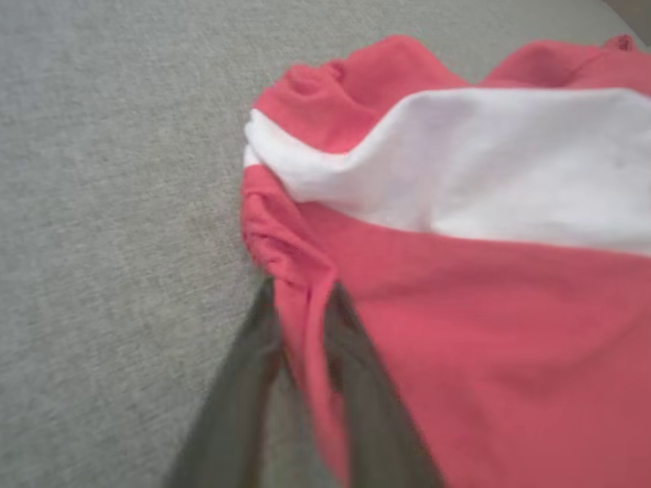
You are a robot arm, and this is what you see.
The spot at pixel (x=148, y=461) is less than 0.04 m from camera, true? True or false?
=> False.
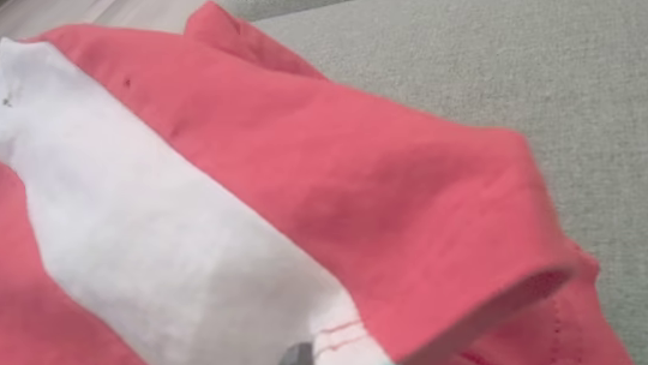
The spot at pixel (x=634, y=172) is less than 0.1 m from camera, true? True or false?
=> False.
